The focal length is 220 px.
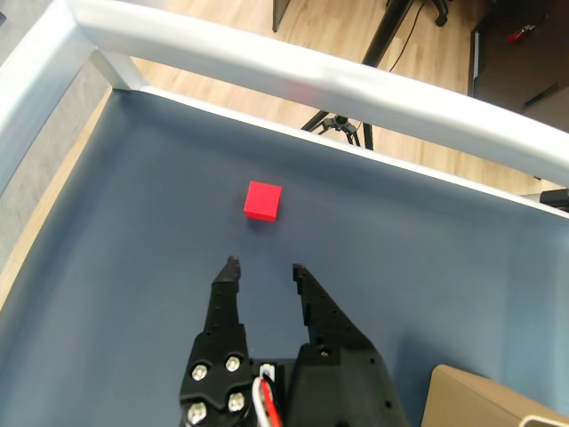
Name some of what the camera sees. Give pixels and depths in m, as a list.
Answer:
- rail [356, 84]: 0.160 m
- red cube [263, 199]: 0.211 m

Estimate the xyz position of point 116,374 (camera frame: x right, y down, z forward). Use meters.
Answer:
(-0.148, 0.147, 0.199)

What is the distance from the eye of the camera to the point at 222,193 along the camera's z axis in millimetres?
233

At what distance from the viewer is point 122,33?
0.17 m

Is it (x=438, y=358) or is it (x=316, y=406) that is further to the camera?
(x=438, y=358)

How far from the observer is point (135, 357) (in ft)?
0.66

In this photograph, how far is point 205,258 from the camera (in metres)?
0.22

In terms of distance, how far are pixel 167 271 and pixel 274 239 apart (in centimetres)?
11.1

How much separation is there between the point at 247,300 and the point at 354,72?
0.21 meters

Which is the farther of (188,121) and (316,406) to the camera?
(188,121)

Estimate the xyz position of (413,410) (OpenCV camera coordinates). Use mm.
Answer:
(125, 181, 199)

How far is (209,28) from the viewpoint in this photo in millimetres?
165

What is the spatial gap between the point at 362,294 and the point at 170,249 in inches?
7.68

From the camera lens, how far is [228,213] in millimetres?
229

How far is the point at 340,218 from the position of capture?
22.3 centimetres

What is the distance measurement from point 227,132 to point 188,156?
50 mm

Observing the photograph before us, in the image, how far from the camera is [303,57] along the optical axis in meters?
0.16
